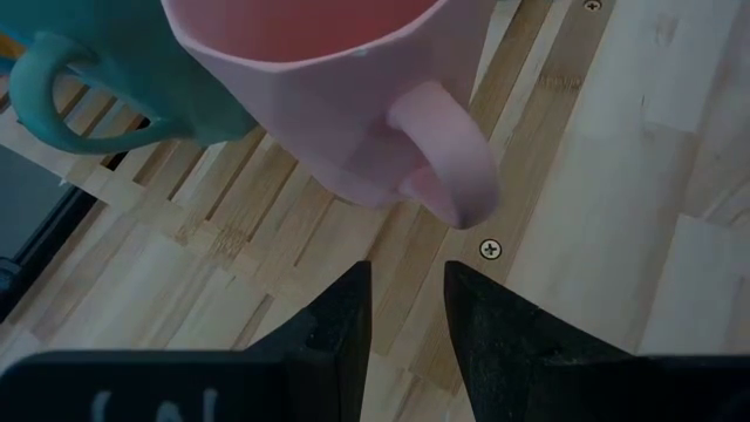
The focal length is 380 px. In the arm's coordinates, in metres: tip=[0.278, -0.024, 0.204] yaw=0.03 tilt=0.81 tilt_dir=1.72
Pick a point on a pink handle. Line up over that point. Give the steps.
Pink handle: pixel (451, 144)
Where the gripper would land: (418, 313)
Offset right in the image ≈ 0.011 m
Offset up in the image ≈ 0.017 m
Image right, in the arm's axes = (cos(yaw), sin(yaw)) = (cos(0.03), sin(0.03)) = (1.000, 0.030)
Image up, in the arm's axes = (-sin(yaw), cos(yaw)) = (-0.030, 1.000)
Move = offset right × image right + offset up × image up = 0.011 × (1.000, 0.030) + 0.017 × (-0.030, 1.000) = (0.010, 0.017) m
New position = tip + move = (0.278, -0.024) + (0.010, 0.017) = (0.288, -0.007) m
Distance to move = √(0.010² + 0.017²) = 0.01972 m
Lined up before the move (within 0.02 m)? 0.01972 < 0.02, so yes
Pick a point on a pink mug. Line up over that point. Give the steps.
Pink mug: pixel (347, 70)
Where the gripper would land: (418, 313)
Offset right in the image ≈ -0.009 m
Offset up in the image ≈ 0.025 m
Image right, in the arm's axes = (cos(yaw), sin(yaw)) = (cos(0.03), sin(0.03)) = (1.000, 0.030)
Image up, in the arm's axes = (-sin(yaw), cos(yaw)) = (-0.030, 1.000)
Move = offset right × image right + offset up × image up = -0.009 × (1.000, 0.030) + 0.025 × (-0.030, 1.000) = (-0.010, 0.025) m
New position = tip + move = (0.278, -0.024) + (-0.010, 0.025) = (0.268, 0.001) m
Distance to move = √((-0.010)² + 0.025²) = 0.027 m
Lined up before the move (within 0.02 m)? 0.027 ≥ 0.02, so no
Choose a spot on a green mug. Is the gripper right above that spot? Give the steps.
Green mug: pixel (106, 39)
Where the gripper would land: (418, 313)
Offset right in the image ≈ -0.098 m
Offset up in the image ≈ 0.076 m
Image right, in the arm's axes = (cos(yaw), sin(yaw)) = (cos(0.03), sin(0.03)) = (1.000, 0.030)
Image up, in the arm's axes = (-sin(yaw), cos(yaw)) = (-0.030, 1.000)
Move = offset right × image right + offset up × image up = -0.098 × (1.000, 0.030) + 0.076 × (-0.030, 1.000) = (-0.100, 0.073) m
New position = tip + move = (0.278, -0.024) + (-0.100, 0.073) = (0.178, 0.049) m
Distance to move = √((-0.100)² + 0.073²) = 0.124 m
Lined up (within 0.02 m)? 0.124 ≥ 0.02, so no
